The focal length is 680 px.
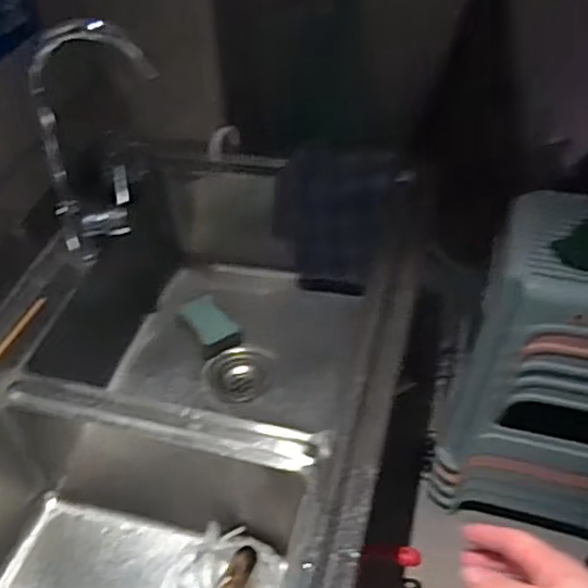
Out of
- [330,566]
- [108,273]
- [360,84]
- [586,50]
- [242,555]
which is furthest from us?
[360,84]

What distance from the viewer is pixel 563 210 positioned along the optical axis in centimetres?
124.6

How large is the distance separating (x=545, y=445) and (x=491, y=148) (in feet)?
1.863

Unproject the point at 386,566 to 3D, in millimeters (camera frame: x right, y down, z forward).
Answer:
(178, 537, 1349)

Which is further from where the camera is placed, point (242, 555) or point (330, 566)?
point (242, 555)

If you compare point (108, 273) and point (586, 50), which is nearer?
point (108, 273)

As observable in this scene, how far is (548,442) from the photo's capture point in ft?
4.321

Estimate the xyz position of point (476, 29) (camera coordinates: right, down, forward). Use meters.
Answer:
(0.311, -0.457, 1.242)

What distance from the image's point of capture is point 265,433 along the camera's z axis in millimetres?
804

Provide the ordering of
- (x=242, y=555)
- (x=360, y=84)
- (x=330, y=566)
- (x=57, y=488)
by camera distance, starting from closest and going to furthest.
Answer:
(x=330, y=566) < (x=242, y=555) < (x=57, y=488) < (x=360, y=84)

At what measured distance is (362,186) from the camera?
109.7 cm

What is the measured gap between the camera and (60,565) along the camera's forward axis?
0.911 m

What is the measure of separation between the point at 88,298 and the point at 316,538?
541 mm

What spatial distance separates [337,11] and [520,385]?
75.1cm

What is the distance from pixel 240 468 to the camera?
852 mm

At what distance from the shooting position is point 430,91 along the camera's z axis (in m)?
1.335

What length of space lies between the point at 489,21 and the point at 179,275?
2.281 ft

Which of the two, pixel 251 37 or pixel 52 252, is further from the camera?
pixel 251 37

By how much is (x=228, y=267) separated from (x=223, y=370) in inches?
8.26

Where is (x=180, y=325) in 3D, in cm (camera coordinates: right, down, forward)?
(-20.4, 5.7, 120.2)

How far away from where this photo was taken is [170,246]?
1245 mm

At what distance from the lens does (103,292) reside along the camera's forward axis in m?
1.076

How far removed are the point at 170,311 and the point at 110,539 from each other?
0.437 metres
